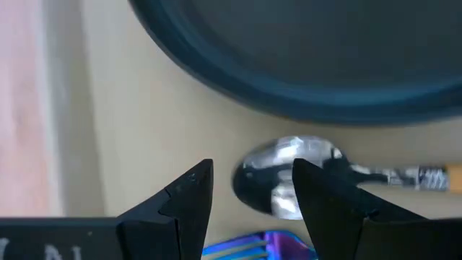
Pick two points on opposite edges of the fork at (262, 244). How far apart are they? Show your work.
True span ≈ 5.4 cm
Opposite edges: (213, 244), (306, 244)
Span in pixels = 306 - 213 = 93 px
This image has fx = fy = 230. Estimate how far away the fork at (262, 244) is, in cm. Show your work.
Depth = focal length · true span / span in pixels = 230 · 5.4 / 93 = 13.4 cm
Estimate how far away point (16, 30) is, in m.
0.190
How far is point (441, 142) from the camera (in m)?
0.115
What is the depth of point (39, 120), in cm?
17.9
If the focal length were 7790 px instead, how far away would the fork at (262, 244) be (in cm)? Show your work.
Depth = focal length · true span / span in pixels = 7790 · 5.4 / 93 = 452.3 cm
